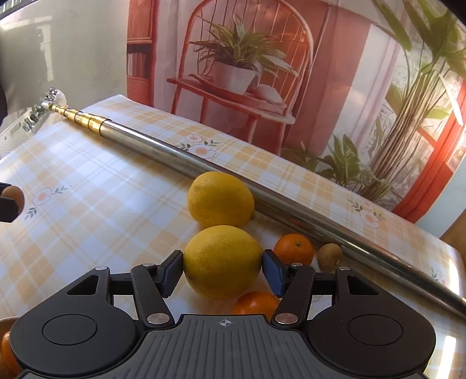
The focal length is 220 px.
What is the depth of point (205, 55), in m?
0.563
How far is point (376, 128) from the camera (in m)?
0.434
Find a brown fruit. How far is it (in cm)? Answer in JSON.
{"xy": [329, 254], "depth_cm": 18.7}
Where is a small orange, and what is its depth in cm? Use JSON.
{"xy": [291, 247], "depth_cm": 18.1}
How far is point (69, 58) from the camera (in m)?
0.748
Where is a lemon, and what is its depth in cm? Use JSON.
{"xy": [222, 258], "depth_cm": 12.3}
